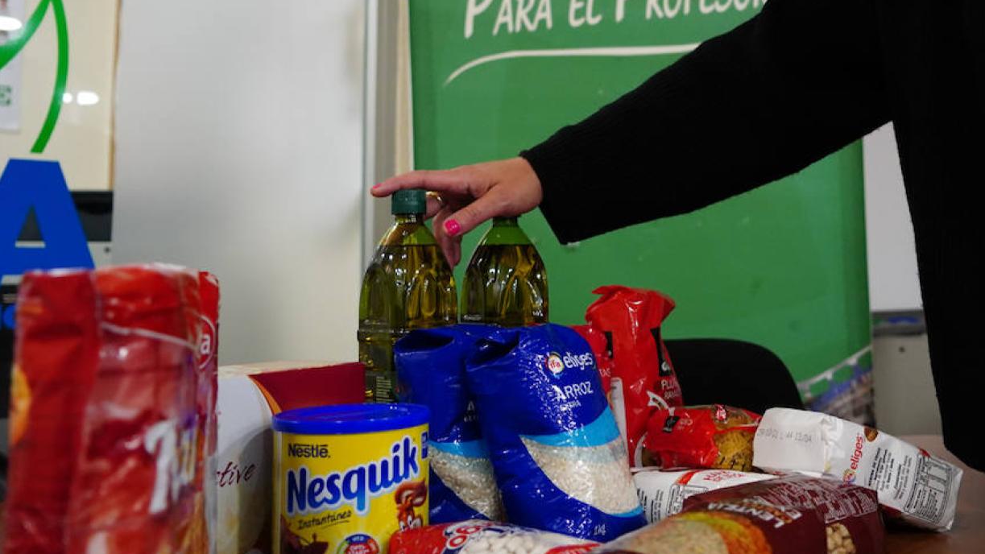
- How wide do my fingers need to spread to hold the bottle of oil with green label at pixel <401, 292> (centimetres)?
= 9.0
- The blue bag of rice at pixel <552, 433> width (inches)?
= 3.8
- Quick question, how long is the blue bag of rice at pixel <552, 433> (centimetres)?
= 17.0
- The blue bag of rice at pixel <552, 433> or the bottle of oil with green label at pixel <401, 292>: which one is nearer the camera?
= blue bag of rice
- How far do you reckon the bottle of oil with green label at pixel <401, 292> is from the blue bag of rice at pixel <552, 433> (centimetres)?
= 31.3
